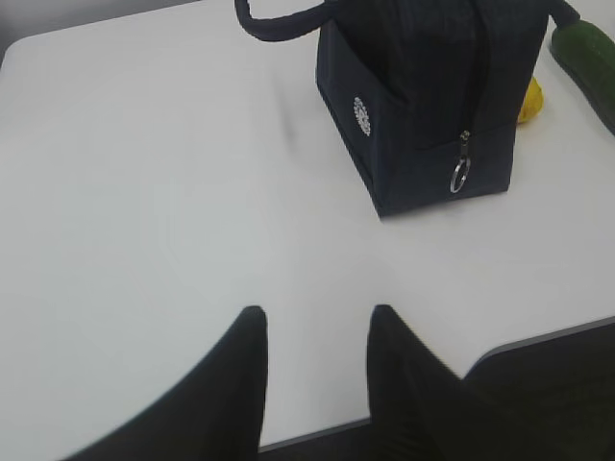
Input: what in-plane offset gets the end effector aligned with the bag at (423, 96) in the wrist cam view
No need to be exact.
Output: Right 7 centimeters; up 4 centimeters.
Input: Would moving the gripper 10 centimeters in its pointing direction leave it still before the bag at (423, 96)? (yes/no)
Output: Yes.
